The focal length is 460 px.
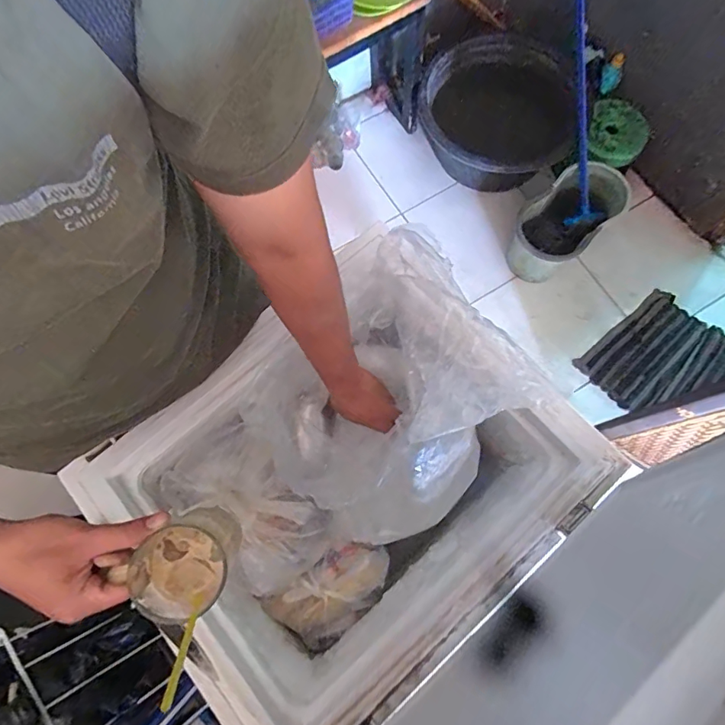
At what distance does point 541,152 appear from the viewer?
1521 millimetres

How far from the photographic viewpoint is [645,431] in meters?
0.994

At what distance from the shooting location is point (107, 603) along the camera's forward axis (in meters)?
0.360

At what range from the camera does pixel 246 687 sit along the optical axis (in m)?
0.507

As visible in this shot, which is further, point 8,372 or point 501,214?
point 501,214

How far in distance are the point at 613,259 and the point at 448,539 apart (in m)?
1.245

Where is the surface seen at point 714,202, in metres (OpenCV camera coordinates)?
(1.087, -0.494, 1.407)

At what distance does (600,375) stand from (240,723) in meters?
1.274

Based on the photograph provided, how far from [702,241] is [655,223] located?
14.4 cm

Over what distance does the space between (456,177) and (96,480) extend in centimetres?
144.5

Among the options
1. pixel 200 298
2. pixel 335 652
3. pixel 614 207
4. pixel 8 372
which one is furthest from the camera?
pixel 614 207

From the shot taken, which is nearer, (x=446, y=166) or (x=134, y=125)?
(x=134, y=125)

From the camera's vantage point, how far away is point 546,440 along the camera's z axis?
0.578 meters

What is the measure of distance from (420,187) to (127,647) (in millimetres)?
1509

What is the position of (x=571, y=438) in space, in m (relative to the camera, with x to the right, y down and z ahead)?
(0.260, 0.095, 0.568)

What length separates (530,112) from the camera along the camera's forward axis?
5.064ft

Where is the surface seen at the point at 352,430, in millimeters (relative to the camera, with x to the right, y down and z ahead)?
(-17, 121, 810)

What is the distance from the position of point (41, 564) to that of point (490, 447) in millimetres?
579

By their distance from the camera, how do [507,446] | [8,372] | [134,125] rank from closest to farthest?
[134,125]
[8,372]
[507,446]

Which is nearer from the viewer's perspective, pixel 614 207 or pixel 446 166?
pixel 614 207

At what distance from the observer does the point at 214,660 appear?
511 mm

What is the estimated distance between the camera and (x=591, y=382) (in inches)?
53.96

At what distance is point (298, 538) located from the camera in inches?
21.54
